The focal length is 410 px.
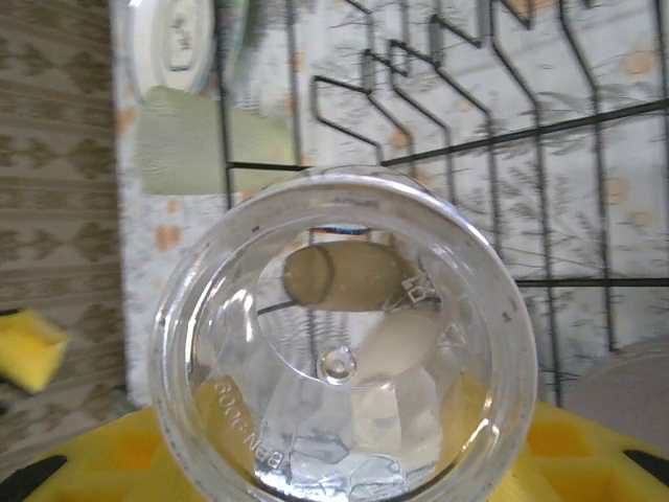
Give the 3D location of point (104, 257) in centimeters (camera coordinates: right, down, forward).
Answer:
(-40.9, 1.2, 70.9)

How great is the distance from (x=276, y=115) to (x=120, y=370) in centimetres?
59.9

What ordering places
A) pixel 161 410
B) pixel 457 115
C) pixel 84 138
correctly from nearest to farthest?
pixel 161 410, pixel 457 115, pixel 84 138

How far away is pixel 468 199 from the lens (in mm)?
260

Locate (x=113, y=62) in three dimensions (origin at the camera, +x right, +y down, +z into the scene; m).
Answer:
(-0.392, -0.330, 0.706)

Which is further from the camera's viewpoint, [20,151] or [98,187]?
[98,187]

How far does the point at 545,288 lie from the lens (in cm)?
23.2

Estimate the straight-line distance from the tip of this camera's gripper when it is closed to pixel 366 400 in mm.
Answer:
9

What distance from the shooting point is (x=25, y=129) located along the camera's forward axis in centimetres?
62.0

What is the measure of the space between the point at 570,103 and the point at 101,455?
0.822ft

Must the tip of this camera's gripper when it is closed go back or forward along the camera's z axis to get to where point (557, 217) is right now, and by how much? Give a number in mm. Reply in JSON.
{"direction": "forward", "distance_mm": 132}

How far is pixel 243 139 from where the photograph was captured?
32.0 centimetres

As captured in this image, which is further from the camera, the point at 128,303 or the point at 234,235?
the point at 128,303

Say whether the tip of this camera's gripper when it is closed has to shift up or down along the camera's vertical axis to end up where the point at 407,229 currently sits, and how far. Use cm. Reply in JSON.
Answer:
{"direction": "up", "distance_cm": 4.0}

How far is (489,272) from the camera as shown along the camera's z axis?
7.7 cm

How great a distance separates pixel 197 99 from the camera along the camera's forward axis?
0.289 meters

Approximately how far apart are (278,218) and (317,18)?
32.6 centimetres

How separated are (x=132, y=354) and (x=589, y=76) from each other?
695 mm

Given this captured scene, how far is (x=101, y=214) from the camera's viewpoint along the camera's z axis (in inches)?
27.73

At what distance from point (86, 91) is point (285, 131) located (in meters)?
0.510

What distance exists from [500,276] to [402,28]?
263mm

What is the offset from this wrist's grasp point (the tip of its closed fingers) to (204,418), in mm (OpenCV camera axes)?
(-26, -5, -18)

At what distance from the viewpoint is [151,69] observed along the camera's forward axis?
1.611ft

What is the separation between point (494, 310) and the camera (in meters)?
0.077

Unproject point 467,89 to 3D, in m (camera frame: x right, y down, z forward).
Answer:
(0.082, -0.102, 0.256)

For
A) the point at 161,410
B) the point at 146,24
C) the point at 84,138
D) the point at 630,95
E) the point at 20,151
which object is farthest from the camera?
the point at 84,138

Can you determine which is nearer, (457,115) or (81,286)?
(457,115)
